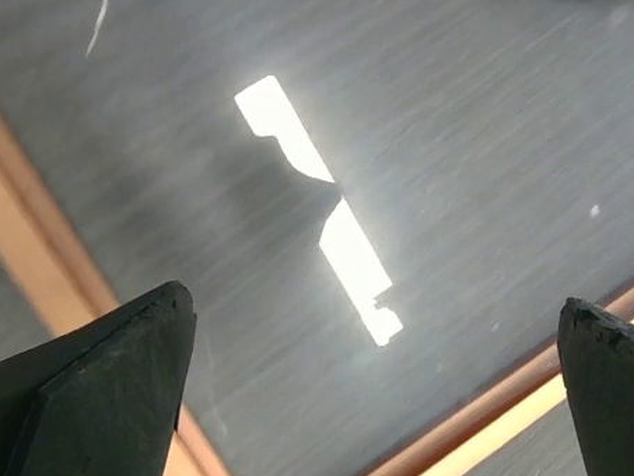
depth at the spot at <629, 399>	4.0 inches
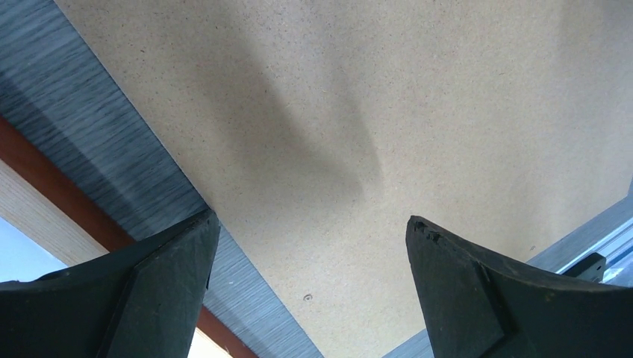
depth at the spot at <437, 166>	7.3 inches
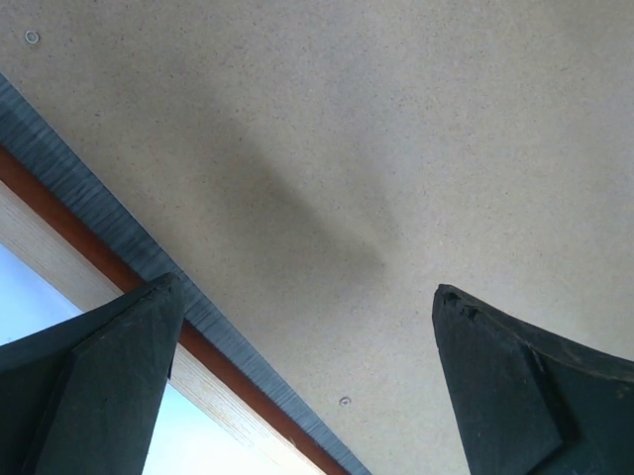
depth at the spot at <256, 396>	7.1 inches
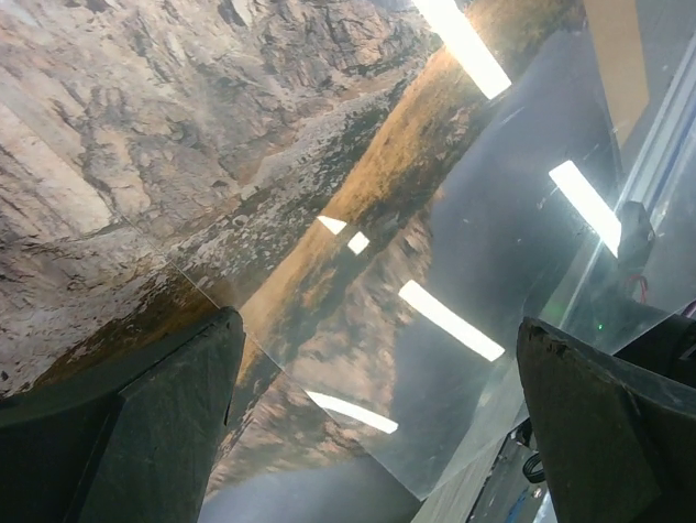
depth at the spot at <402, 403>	8.8 inches
